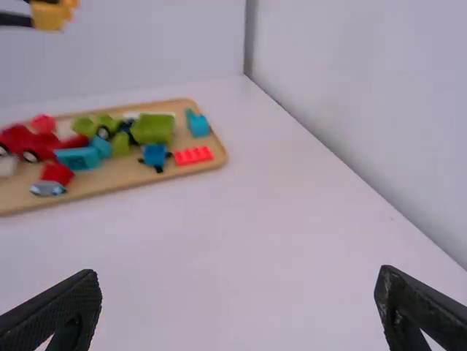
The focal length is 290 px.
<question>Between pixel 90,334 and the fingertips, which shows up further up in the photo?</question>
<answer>the fingertips</answer>
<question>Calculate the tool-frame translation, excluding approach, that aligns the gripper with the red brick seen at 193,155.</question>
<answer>left by 73 millimetres; down by 107 millimetres</answer>
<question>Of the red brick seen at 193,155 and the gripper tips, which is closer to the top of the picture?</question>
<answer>the red brick seen at 193,155</answer>
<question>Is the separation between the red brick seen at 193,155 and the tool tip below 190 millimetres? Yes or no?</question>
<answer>no</answer>
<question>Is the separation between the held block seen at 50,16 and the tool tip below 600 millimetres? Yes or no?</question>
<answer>yes</answer>
